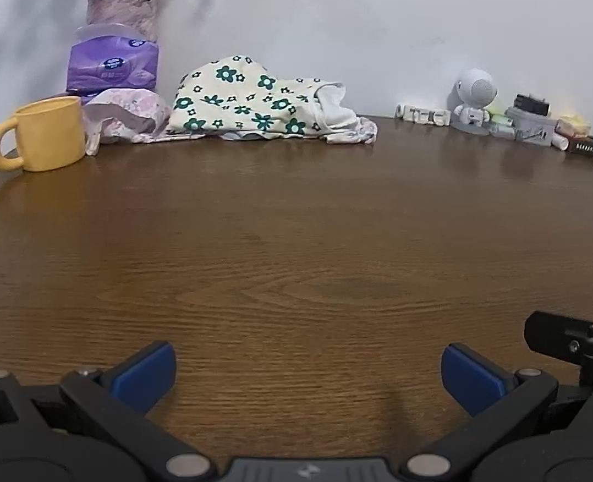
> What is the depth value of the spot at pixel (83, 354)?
About 19.6 centimetres
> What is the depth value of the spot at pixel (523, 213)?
About 41.2 centimetres
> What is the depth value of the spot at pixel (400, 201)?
About 40.6 centimetres
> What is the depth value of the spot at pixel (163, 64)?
About 71.3 centimetres
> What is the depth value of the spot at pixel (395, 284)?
About 27.6 centimetres
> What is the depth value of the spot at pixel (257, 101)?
About 59.1 centimetres
